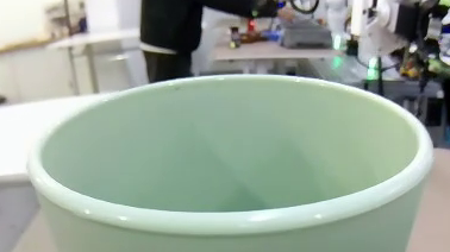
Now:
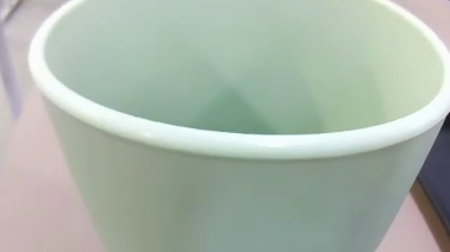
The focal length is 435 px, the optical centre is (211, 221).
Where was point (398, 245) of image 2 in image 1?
out of view
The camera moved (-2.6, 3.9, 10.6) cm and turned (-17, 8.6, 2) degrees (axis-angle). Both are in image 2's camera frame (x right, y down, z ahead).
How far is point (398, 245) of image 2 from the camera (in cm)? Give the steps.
Same point in image 1: out of view, so can't triangulate
Depth by eye ~ 24.3 cm
